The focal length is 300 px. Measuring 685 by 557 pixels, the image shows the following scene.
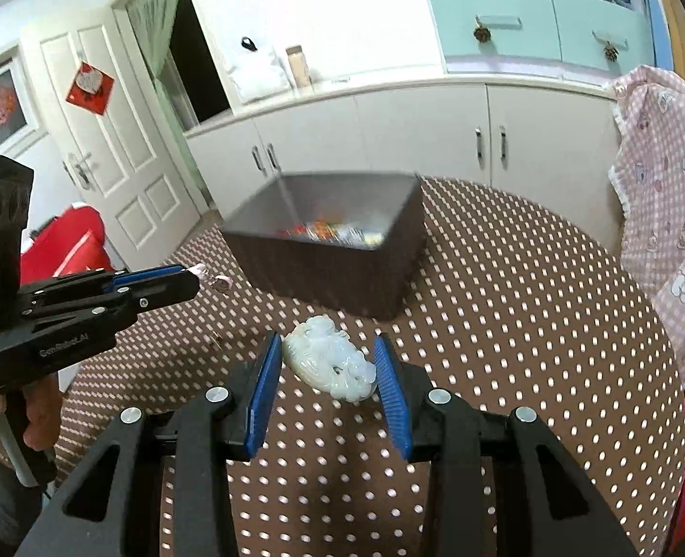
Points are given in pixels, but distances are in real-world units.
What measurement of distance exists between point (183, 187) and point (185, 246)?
6.427ft

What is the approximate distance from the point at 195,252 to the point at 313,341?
0.934 feet

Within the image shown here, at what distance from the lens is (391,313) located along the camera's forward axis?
0.648ft

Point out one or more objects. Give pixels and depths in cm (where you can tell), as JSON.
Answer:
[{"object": "pink checked cloth", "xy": [663, 184]}, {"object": "white panelled door", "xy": [102, 146], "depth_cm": 120.0}, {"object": "red ornament", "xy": [90, 88]}]

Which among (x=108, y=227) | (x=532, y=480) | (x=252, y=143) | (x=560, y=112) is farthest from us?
(x=108, y=227)

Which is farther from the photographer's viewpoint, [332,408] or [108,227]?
[108,227]

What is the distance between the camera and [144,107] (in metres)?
1.46

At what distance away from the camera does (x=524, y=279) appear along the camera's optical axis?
0.640 ft

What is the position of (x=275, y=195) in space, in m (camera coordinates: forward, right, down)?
(0.271, -0.064, -0.079)

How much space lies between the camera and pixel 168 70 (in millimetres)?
1570

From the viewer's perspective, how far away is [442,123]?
0.68 meters

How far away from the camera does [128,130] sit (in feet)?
4.49

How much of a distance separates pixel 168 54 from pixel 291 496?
8.550ft

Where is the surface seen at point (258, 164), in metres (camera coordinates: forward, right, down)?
(0.995, -0.302, -0.412)

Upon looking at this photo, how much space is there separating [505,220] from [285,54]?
1293 mm

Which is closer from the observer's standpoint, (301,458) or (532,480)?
(532,480)

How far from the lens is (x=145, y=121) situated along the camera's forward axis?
1495 mm

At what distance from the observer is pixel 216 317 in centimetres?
24.5
